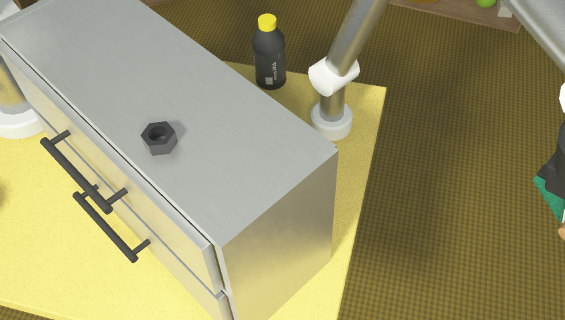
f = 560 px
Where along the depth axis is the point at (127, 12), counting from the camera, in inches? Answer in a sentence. The camera's distance to the point at (127, 12) comes out to 29 in.
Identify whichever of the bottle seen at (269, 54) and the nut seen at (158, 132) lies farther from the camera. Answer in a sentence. Between the bottle seen at (269, 54) and the nut seen at (158, 132), the greater distance from the camera belongs to the bottle.
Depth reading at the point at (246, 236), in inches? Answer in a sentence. The depth of the point at (246, 236) is 22 in.
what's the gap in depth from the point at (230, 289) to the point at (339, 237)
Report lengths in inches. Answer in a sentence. The extra depth of the point at (339, 237) over the point at (230, 289) is 9 in.
